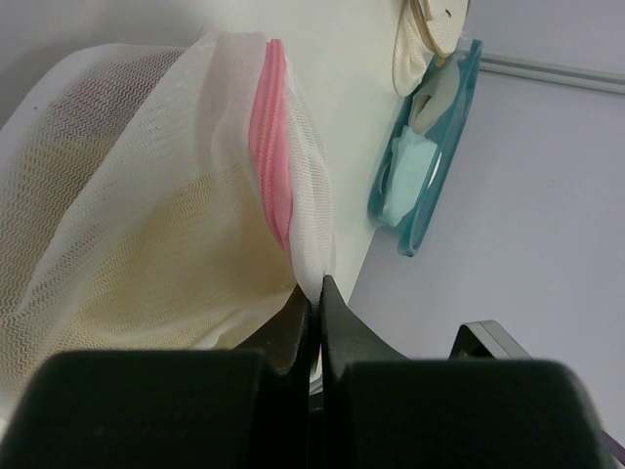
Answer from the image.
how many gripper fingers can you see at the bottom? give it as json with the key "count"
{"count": 2}

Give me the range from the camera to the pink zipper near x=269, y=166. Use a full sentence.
The pink zipper near x=269, y=166 lies at roughly 0.124 meters from the camera.

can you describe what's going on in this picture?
a black gripper is pinching a white mesh bag with a pink strip along it, over a pale tabletop. near the table's edge there's a teal container with some whitish things in it, and something cream coloured is partly in view at the top. past the table it's a plain light grey surface.

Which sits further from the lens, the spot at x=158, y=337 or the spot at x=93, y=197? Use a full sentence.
Of the spot at x=93, y=197 and the spot at x=158, y=337, the one sitting further away is the spot at x=158, y=337.

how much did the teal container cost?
can't tell its price from a photo.

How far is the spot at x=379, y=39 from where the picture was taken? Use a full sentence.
The camera is separated from the spot at x=379, y=39 by 0.435 meters.

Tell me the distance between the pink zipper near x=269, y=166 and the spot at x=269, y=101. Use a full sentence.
The pink zipper near x=269, y=166 and the spot at x=269, y=101 sit about 0.023 meters from each other.

